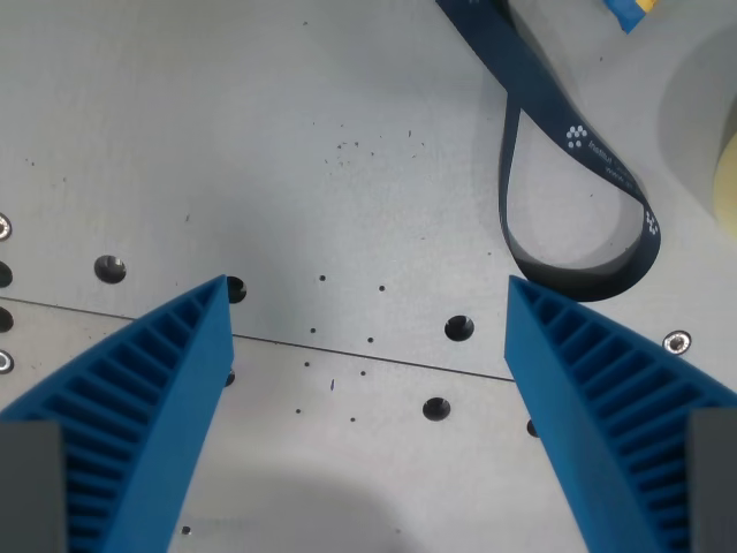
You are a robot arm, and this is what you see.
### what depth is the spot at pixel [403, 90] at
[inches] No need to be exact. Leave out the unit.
15

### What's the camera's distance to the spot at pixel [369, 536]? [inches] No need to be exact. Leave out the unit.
20

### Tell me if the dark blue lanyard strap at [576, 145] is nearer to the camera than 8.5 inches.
No.

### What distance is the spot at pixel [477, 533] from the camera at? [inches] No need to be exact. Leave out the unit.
20

